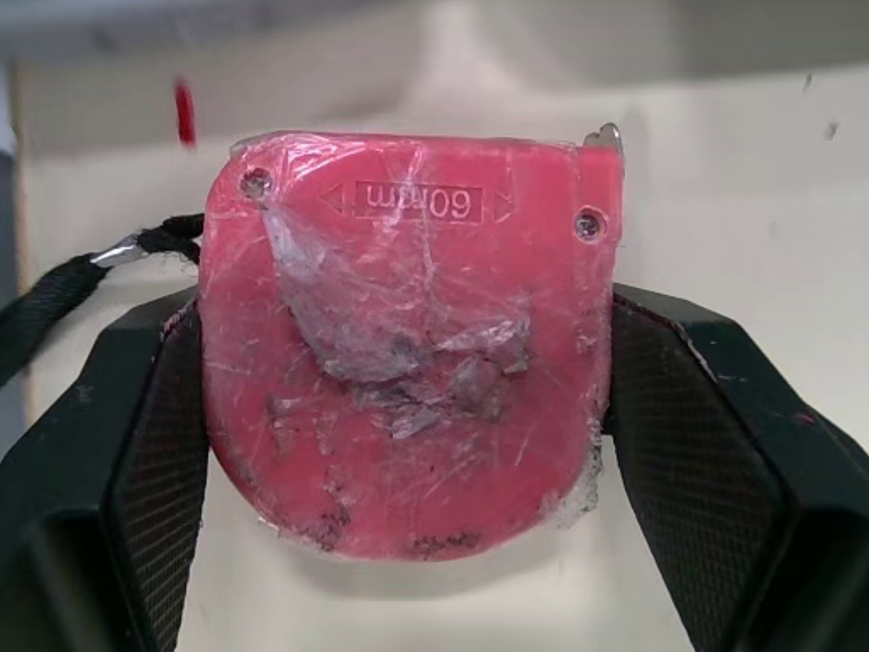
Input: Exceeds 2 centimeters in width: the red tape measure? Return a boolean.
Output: true
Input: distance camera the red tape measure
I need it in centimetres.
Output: 8.5 centimeters
